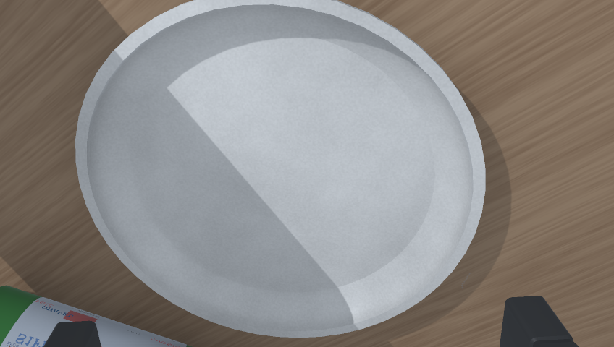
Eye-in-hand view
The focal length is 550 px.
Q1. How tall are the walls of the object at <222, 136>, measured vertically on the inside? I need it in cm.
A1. 1.0cm

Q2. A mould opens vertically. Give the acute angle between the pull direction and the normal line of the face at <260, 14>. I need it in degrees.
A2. 31 deg

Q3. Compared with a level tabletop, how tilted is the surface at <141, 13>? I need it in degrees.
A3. 0 deg

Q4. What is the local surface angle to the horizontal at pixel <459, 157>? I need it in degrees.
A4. 39 deg

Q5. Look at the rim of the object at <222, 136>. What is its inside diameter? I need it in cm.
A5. 12.6cm

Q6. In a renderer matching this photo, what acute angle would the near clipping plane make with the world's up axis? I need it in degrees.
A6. 57 deg

